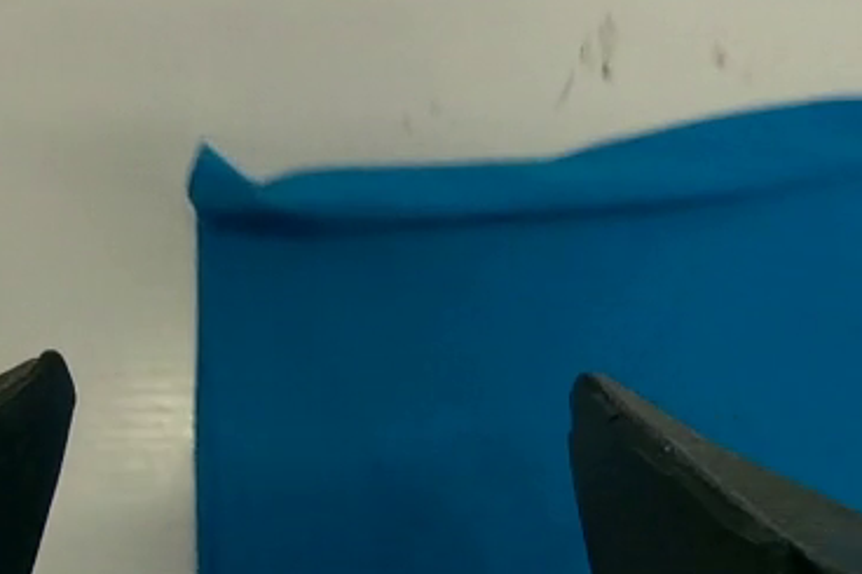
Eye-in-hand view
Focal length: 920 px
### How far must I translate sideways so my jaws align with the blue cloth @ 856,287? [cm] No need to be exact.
right by 19

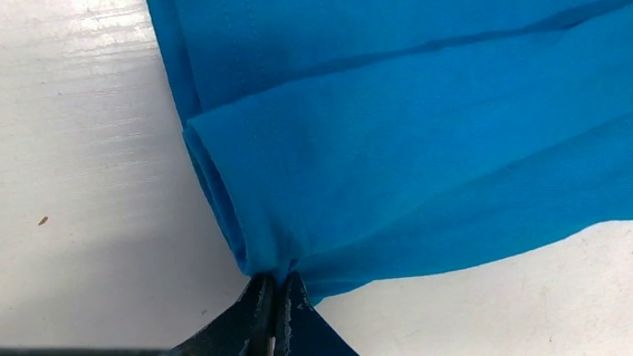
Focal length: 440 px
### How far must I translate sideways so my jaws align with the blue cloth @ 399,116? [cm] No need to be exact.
right by 3

